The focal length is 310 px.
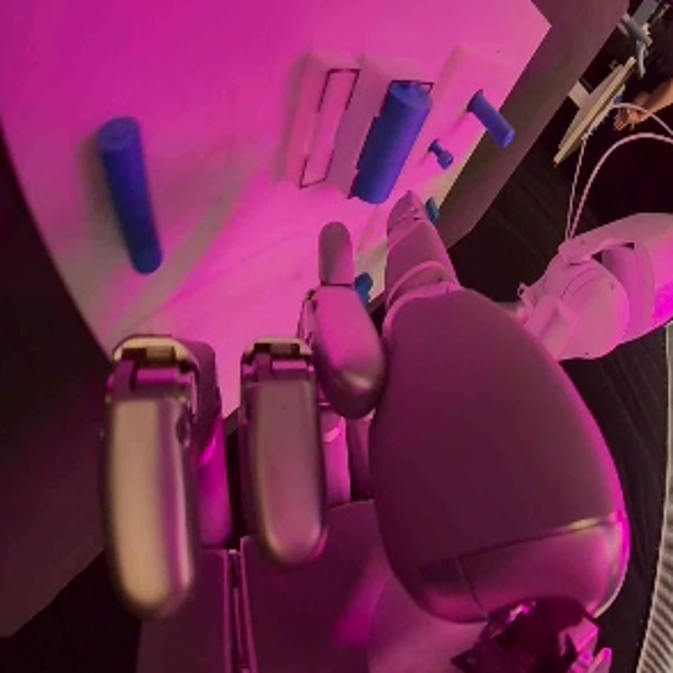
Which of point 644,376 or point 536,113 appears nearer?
point 536,113

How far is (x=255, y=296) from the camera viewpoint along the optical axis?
215mm

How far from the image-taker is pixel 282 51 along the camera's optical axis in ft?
0.332

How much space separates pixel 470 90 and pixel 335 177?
5.78 inches

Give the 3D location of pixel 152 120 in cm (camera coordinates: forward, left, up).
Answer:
(8.7, 6.6, 5.7)

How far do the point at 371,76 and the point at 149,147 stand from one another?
3.89 inches

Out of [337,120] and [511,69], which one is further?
[511,69]

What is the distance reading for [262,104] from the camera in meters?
0.114

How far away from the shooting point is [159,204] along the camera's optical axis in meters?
0.113

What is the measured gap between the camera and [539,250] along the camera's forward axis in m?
1.378

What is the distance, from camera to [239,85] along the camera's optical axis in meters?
0.101

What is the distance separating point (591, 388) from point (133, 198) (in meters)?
1.693

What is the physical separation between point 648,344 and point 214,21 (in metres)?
2.689

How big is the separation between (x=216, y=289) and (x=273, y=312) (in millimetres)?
72

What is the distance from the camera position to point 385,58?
0.131 metres

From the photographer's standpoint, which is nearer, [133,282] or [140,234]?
[140,234]

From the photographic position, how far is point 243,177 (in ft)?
0.447

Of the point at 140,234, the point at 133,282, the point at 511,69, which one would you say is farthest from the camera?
the point at 511,69

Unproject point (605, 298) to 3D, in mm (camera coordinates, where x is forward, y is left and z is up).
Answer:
(218, -254, 27)

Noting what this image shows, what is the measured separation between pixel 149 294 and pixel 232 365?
0.389ft

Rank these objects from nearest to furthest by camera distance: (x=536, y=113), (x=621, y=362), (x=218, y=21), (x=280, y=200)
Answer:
1. (x=218, y=21)
2. (x=280, y=200)
3. (x=536, y=113)
4. (x=621, y=362)

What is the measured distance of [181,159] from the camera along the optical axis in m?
0.107

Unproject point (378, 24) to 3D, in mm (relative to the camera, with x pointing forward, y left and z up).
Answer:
(116, -15, 119)
